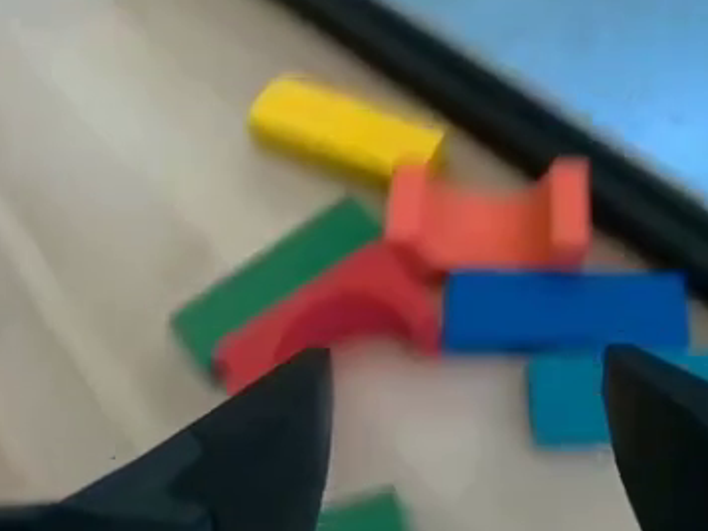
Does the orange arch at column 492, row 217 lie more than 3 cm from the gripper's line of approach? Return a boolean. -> False
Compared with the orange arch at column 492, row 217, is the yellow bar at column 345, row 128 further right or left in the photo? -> Left
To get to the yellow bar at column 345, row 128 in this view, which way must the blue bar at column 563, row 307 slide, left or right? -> Left
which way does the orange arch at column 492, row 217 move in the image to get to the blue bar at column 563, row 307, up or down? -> Down
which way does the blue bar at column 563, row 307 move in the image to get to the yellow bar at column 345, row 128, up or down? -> Up
